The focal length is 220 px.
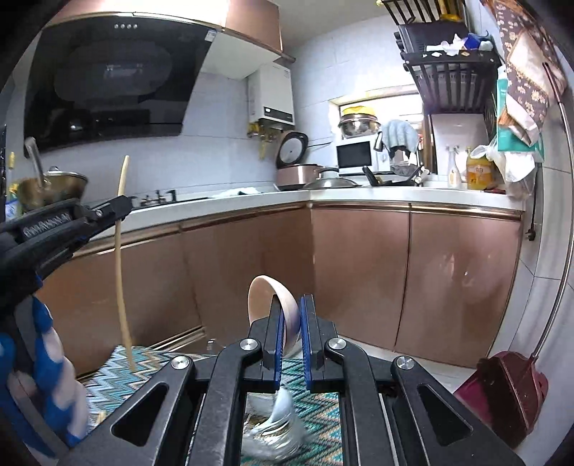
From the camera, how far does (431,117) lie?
0.948 meters

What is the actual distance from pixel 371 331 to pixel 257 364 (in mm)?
1003

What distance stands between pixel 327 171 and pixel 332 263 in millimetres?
467

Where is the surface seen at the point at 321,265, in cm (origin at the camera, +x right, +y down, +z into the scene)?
(14.1, 10.2, 103.0)

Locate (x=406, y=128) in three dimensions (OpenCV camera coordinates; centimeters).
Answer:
(59.5, -60.2, 92.4)

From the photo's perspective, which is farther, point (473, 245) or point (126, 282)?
point (473, 245)

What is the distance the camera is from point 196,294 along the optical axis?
0.615 m

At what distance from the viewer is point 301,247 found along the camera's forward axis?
0.982m

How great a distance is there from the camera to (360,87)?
1199mm

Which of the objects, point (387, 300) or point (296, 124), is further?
point (296, 124)

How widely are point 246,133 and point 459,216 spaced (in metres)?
1.317

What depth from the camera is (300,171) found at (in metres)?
1.339

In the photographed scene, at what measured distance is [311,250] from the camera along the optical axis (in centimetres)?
103.8

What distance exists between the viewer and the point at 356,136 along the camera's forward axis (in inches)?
50.83

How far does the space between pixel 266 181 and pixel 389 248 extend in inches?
40.15

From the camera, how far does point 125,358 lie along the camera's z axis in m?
0.380

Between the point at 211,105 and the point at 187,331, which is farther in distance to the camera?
the point at 211,105

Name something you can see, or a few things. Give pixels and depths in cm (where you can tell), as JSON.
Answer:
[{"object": "white counter", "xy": [394, 195], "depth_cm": 73.7}, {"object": "rice cooker", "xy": [297, 168], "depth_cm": 133.8}, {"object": "zigzag-patterned mat", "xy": [118, 380]}, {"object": "clear glass container", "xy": [283, 422]}, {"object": "pot", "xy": [50, 188]}, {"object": "microwave", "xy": [356, 155], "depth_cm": 130.4}]
